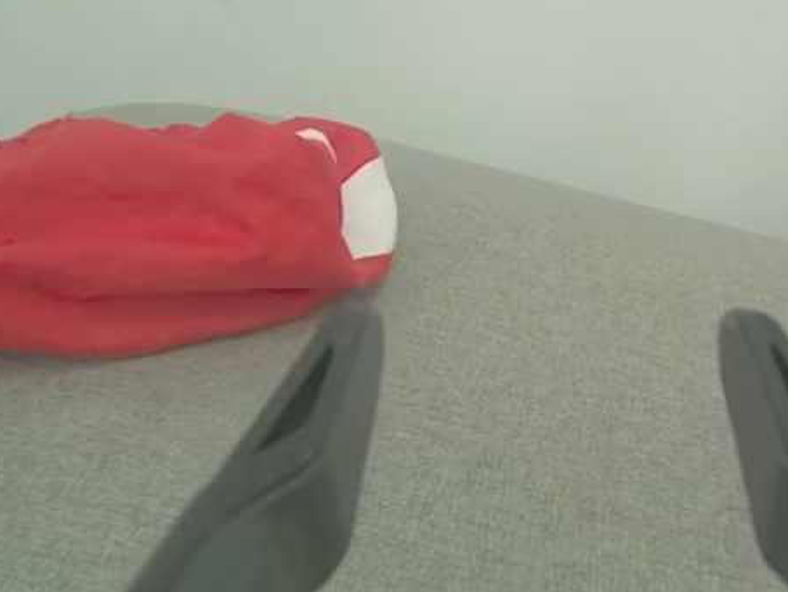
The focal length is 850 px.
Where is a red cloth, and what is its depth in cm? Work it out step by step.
Location: (96, 236)
Endpoints: (46, 351), (52, 121)
Size in pixels = sqrt((52 - 46)^2 + (351 - 121)^2) = 230 px
Actual size ≈ 7.7 cm
Depth = focal length * actual size / size in pixels = 850 * 7.7 / 230 = 28.5 cm
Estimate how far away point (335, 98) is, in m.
0.67
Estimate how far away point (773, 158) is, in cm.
64.4
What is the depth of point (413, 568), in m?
0.23
